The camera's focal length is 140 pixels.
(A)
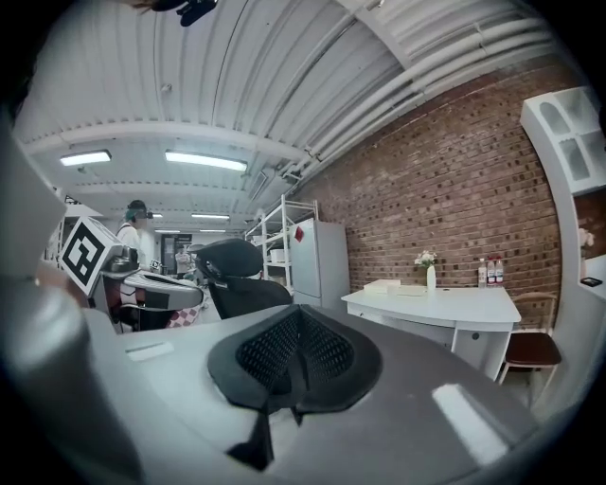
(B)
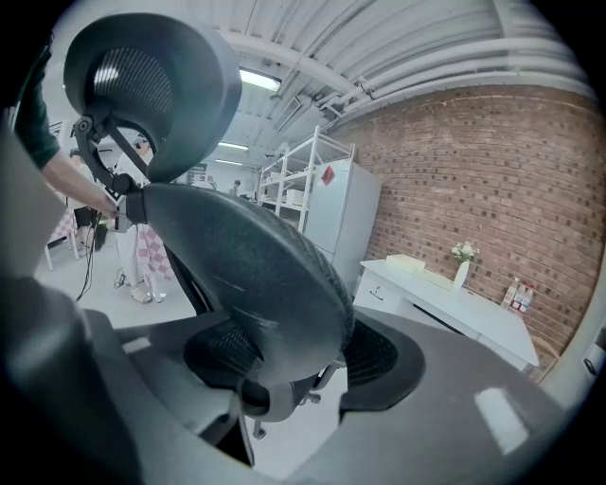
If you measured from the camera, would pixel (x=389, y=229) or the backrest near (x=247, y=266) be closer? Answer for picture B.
The backrest near (x=247, y=266) is nearer the lens.
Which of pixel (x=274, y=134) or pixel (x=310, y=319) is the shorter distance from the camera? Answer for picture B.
Closer: pixel (x=310, y=319)
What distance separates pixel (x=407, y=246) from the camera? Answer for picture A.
4 feet from the camera.
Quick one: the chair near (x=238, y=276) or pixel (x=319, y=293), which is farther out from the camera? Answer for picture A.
Pixel (x=319, y=293), I'd say.
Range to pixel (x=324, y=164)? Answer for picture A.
It's 7 feet away.
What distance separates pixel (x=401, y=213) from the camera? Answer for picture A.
4 feet, roughly.
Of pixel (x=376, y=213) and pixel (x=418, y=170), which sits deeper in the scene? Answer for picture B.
The more distant is pixel (x=376, y=213).
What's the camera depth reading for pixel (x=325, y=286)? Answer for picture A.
5 feet from the camera.
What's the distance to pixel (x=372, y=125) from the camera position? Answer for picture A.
Somewhere near 4 feet.
